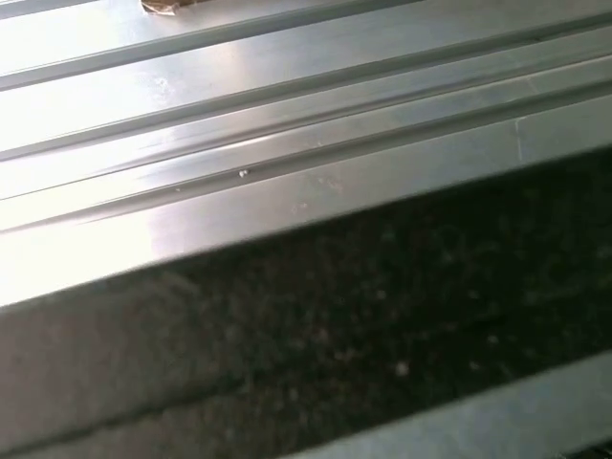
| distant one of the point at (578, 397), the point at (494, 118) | point at (494, 118) |
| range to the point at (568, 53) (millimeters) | 216 |
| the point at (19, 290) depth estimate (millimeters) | 186 |
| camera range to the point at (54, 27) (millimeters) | 200 |
